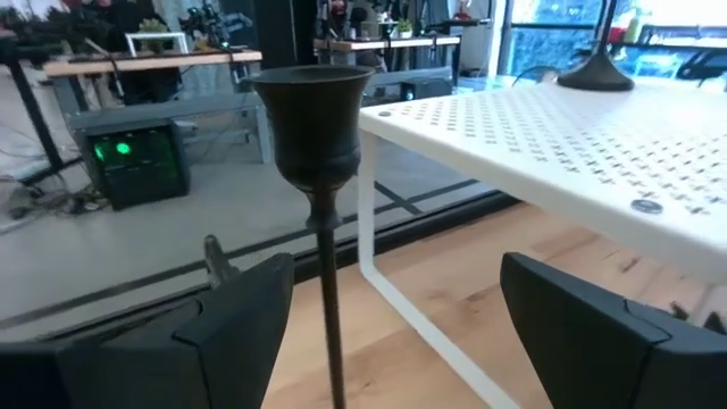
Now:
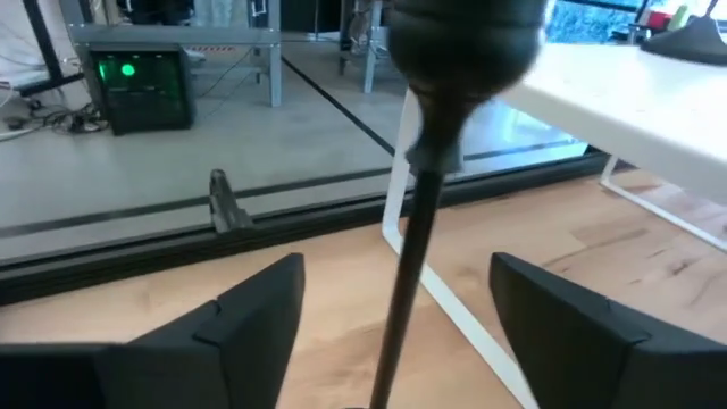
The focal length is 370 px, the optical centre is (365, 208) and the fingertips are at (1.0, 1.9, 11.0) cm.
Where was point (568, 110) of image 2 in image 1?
[464, 157]
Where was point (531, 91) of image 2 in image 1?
[435, 143]
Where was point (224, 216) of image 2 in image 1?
[218, 276]
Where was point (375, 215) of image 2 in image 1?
[352, 256]
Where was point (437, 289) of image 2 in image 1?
[410, 313]
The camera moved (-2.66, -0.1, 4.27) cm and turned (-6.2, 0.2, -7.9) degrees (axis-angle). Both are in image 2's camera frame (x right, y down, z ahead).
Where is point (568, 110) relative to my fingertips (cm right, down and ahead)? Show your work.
In image 1: (464, 157)
Lens distortion: small
Corrected for the turn = (464, 157) rotated by (6.2, -0.2, 7.9) degrees = (473, 130)
Disparity in x = 473 - 568 = -95 px
Pixels from centre = 473 - 365 = 108 px
Depth = (focal length * move right - pixels from centre * move ahead) / disparity = (370 * (-2.66) - 108 * 4.27) / (-95) = (-984.2 - 461.16) / (-95) = -1445.36 / (-95) = 15.2 cm
Right of the camera = (x - centre x) * depth / focal length = (568 - 365) * 15.2 / 370 = 8.3 cm
Down from the camera = (y - centre y) * depth / focal length = (110 - 208) * 15.2 / 370 = -4.0 cm
From the fingertips = (right, down, depth) - fingertips = (8.3, -4.0, 15.2) - (1.0, 1.9, 11.0) = (7.3, -5.9, 4.2) cm
Would the fingertips close on that exact spot? no
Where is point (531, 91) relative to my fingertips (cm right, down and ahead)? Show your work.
In image 1: (435, 143)
Lens distortion: small
Corrected for the turn = (435, 143) rotated by (6.2, -0.2, 7.9) degrees = (447, 111)
Disparity in x = 447 - 531 = -84 px
Pixels from centre = 447 - 365 = 82 px
Depth = (focal length * move right - pixels from centre * move ahead) / disparity = (370 * (-2.66) - 82 * 4.27) / (-84) = (-984.2 - 350.14) / (-84) = -1334.34 / (-84) = 15.9 cm
Right of the camera = (x - centre x) * depth / focal length = (531 - 365) * 15.9 / 370 = 7.1 cm
Down from the camera = (y - centre y) * depth / focal length = (91 - 208) * 15.9 / 370 = -5.0 cm
From the fingertips = (right, down, depth) - fingertips = (7.1, -5.0, 15.9) - (1.0, 1.9, 11.0) = (6.1, -6.9, 4.9) cm
Would the fingertips close on that exact spot? no
